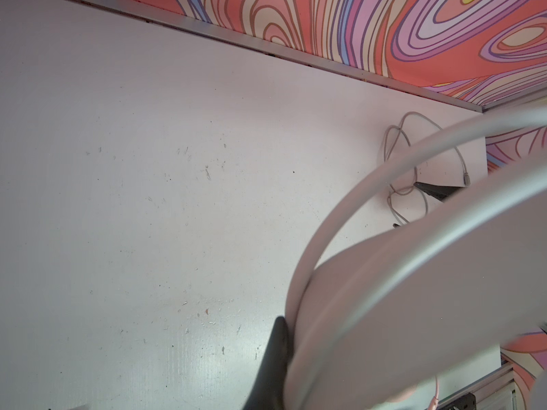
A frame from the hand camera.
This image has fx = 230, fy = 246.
What depth does the camera see pixel x=137, y=260 at? Answer: 337 millimeters
What depth does the camera see pixel x=305, y=91 at? Answer: 440 millimeters
What depth does the camera see pixel x=370, y=143 at? Answer: 490 millimeters
